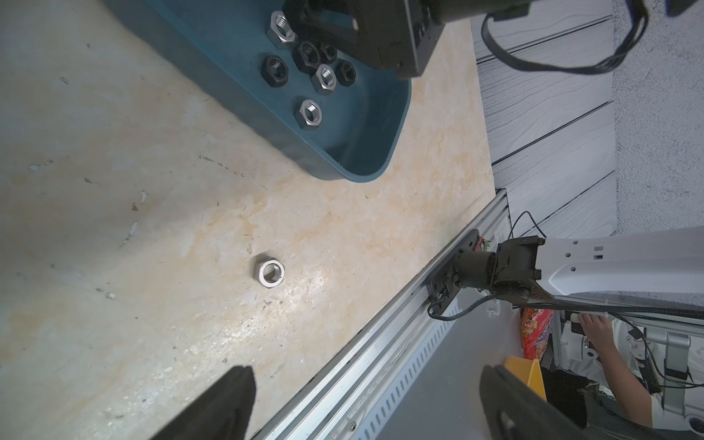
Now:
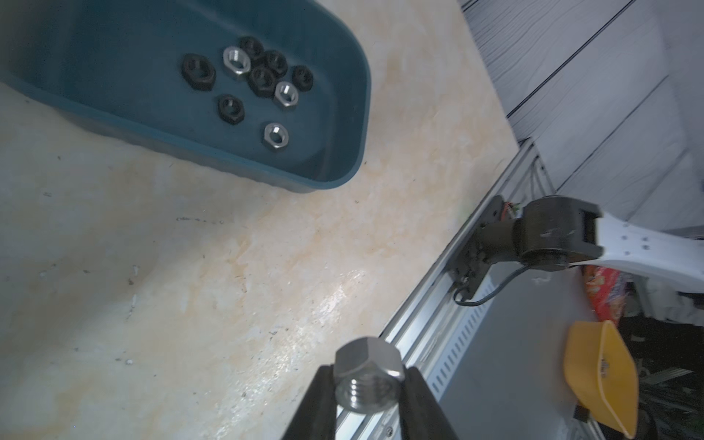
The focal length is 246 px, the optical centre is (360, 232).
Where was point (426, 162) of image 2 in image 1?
[428, 181]
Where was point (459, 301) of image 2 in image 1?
[431, 314]
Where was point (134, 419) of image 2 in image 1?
[100, 362]
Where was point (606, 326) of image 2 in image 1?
[534, 363]
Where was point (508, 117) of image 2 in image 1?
[493, 165]
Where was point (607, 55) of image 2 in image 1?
[576, 139]
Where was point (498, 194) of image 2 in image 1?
[475, 228]
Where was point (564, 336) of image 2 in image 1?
[500, 367]
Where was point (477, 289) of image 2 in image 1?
[447, 307]
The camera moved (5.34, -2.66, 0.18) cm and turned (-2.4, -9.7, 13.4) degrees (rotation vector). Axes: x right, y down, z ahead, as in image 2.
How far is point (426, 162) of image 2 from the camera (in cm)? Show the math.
Match in image 1: (428, 181)
Lens distortion: small
Corrected for the turn = (428, 181) rotated by (2.4, 9.7, -13.4) degrees = (460, 146)
Shift in x = 460 - 426 = 34 px
Pixels from centre = 460 - 360 = 100 px
Depth = (focal length * move right - pixels from centre * move ahead) / shift = (246 * 5.34 - 100 * 0.18) / 34 = (1313.64 - 18) / 34 = 1295.64 / 34 = 38.1 cm
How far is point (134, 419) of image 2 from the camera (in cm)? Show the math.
Match in image 1: (100, 362)
Lens distortion: small, but non-square pixels can throw off triangulation
Depth by eye ≈ 18.4 cm
